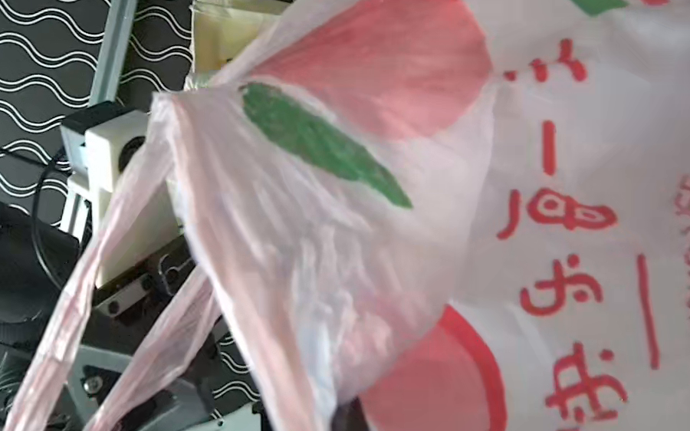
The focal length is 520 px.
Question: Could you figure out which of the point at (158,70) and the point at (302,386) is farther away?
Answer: the point at (158,70)

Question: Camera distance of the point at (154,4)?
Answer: 25.7 inches

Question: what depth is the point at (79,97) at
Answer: 25.7 inches

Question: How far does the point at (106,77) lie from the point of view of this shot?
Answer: 25.2 inches

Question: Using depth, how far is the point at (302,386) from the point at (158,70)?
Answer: 26.6 inches

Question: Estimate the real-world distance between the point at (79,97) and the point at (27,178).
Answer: 4.7 inches

